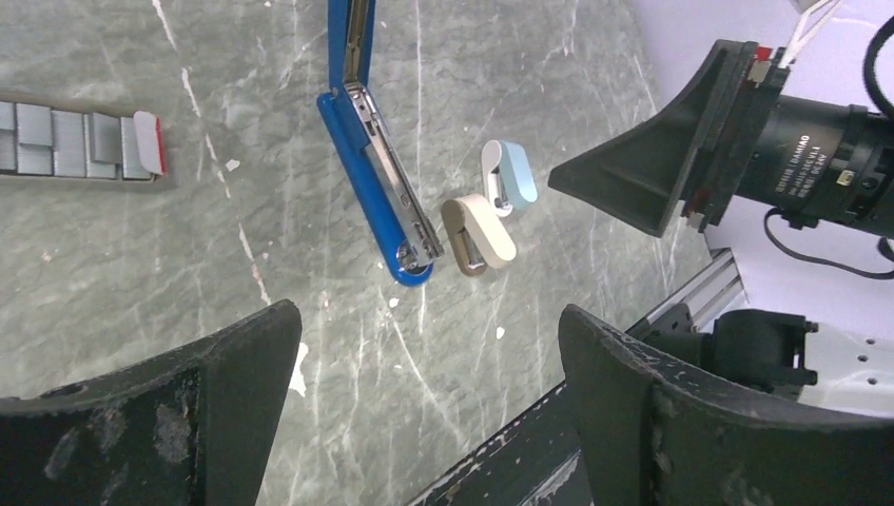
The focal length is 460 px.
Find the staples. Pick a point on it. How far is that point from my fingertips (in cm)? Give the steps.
Where the fingertips would meet: at (427, 309), depth ~ 14.9 cm
Staples: at (78, 143), depth ~ 23.3 cm
Forward = object depth - fingertip depth = 23.3 - 14.9 = 8.4 cm
Right of the fingertips ~ -18.5 cm
Down from the fingertips ~ -7.6 cm
Straight-line distance = sqrt(forward**2 + right**2 + down**2) = sqrt(8.4**2 + (-18.5)**2 + (-7.6)**2) = 21.7 cm
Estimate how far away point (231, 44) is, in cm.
29.5
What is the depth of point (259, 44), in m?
0.307
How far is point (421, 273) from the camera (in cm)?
34.3
